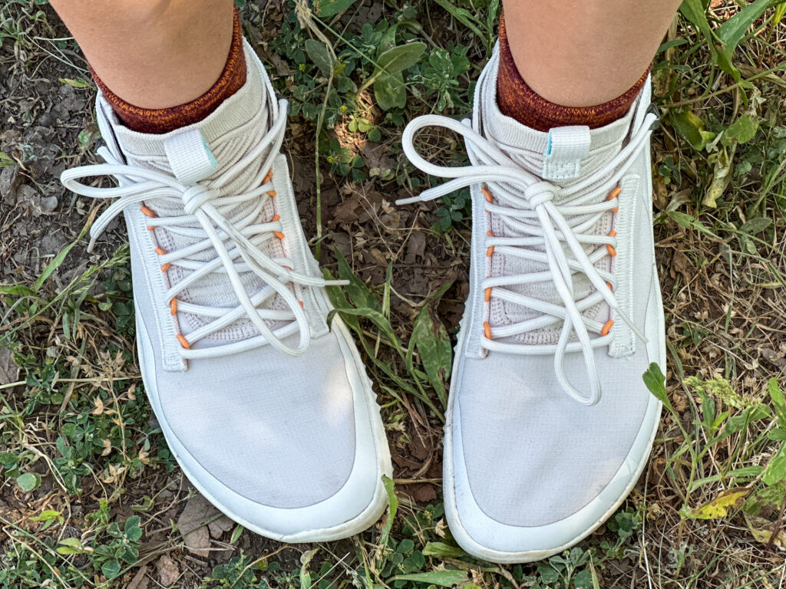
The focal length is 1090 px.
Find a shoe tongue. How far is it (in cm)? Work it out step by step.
Location: (204, 168)
Endpoints: (211, 345), (247, 47)
Size in pixels = sqrt((247 - 211)^2 + (345 - 47)^2) = 300 px
Physical size ≈ 13.6 cm
Distance from the camera = focal length * physical size / size in pixels = 1090 * 13.6 / 300 = 49.4 cm
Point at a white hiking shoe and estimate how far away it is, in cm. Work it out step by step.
Location: (549, 328)
Endpoints: (497, 50), (541, 556)
Size in pixels = sqrt((541 - 497)^2 + (556 - 50)^2) = 508 px
Physical size ≈ 24.6 cm
Distance from the camera = focal length * physical size / size in pixels = 1090 * 24.6 / 508 = 52.8 cm
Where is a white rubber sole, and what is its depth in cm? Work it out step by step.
Location: (579, 532)
Endpoints: (459, 544), (664, 363)
Size in pixels = sqrt((664 - 459)^2 + (544 - 363)^2) = 273 px
Physical size ≈ 13.5 cm
Distance from the camera = focal length * physical size / size in pixels = 1090 * 13.5 / 273 = 53.9 cm
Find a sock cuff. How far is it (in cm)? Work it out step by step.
Location: (189, 108)
Endpoints: (124, 123), (246, 66)
Size in pixels = sqrt((246 - 124)^2 + (123 - 66)^2) = 135 px
Physical size ≈ 5.8 cm
Distance from the camera = focal length * physical size / size in pixels = 1090 * 5.8 / 135 = 46.8 cm
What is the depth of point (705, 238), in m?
0.594
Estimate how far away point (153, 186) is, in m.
0.500
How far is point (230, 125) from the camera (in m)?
0.487
